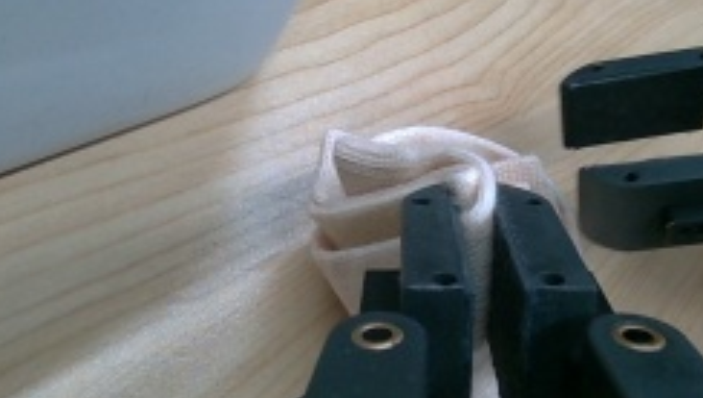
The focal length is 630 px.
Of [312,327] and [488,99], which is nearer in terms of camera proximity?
[312,327]

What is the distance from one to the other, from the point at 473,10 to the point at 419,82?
58 mm

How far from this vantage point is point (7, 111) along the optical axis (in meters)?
0.12

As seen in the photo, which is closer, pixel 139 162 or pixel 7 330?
pixel 7 330

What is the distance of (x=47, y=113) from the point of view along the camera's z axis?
0.413 feet

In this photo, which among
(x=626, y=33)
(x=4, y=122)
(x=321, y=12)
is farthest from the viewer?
(x=626, y=33)

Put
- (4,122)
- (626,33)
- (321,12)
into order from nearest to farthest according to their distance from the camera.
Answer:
1. (4,122)
2. (321,12)
3. (626,33)

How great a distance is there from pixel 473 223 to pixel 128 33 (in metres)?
0.08

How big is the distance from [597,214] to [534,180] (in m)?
0.02

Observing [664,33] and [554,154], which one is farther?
[664,33]

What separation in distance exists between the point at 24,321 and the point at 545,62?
200 mm

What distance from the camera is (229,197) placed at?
155mm

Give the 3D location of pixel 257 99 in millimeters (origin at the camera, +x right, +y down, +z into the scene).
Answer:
(-25, -27, 175)

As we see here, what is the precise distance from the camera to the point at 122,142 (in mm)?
152

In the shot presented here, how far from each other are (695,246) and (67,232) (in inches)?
7.91

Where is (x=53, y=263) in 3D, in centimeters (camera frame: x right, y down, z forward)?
(-5.9, 1.3, 13.1)

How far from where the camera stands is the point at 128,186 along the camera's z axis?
14.6 centimetres

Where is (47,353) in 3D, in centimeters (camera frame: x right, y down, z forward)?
(-5.6, 2.9, 12.1)

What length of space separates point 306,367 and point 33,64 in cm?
7.9

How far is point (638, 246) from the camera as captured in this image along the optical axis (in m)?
0.14

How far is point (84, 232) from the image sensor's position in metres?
0.14

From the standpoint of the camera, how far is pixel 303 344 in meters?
0.14

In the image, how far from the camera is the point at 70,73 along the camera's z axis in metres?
0.12
